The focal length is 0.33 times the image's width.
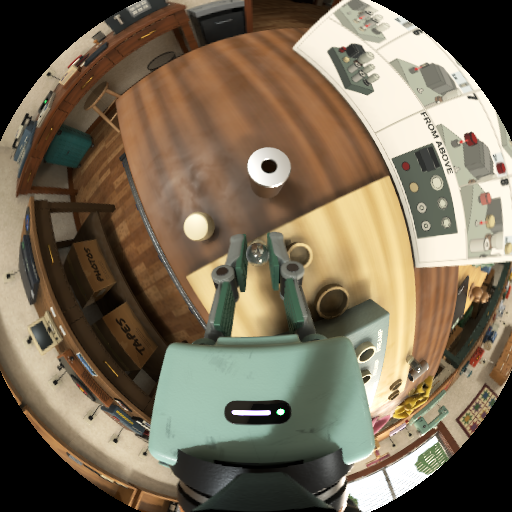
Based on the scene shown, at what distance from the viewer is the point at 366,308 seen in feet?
0.555

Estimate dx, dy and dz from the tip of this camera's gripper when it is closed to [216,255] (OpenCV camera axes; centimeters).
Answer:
(-4.7, 0.0, 5.4)

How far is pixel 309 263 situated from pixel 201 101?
0.253 metres

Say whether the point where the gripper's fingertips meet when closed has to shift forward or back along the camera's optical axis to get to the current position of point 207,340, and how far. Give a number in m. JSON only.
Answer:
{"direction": "back", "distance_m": 0.070}

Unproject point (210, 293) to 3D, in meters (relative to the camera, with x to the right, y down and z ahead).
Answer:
(-0.052, 0.043, 0.187)

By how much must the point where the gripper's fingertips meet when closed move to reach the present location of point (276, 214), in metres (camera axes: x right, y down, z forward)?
(0.021, -0.045, 0.045)

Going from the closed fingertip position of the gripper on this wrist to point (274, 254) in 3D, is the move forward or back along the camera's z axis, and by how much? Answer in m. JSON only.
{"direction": "back", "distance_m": 0.021}

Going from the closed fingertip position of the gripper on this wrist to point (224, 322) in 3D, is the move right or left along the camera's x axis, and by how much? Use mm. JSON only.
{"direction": "left", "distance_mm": 17}

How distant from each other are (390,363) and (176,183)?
1.560ft

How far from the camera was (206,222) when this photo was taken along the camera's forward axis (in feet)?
0.539

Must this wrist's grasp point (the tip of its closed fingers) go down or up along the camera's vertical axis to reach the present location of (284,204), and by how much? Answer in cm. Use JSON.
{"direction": "up", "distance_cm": 5.6}

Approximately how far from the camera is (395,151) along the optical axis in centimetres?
13.6

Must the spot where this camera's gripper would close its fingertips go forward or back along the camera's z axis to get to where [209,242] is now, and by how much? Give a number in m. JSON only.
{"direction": "forward", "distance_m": 0.052}

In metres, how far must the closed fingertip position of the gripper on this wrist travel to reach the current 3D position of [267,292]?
0.065

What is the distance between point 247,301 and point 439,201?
28.3 centimetres

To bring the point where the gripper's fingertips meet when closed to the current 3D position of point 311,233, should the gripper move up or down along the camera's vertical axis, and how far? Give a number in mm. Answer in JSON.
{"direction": "up", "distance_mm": 23}

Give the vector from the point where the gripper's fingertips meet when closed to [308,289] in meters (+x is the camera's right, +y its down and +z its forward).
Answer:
(0.058, 0.039, 0.047)

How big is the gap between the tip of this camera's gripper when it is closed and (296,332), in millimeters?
74

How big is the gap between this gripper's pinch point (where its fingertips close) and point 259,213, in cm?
6.4

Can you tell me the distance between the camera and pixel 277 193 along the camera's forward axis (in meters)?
0.170
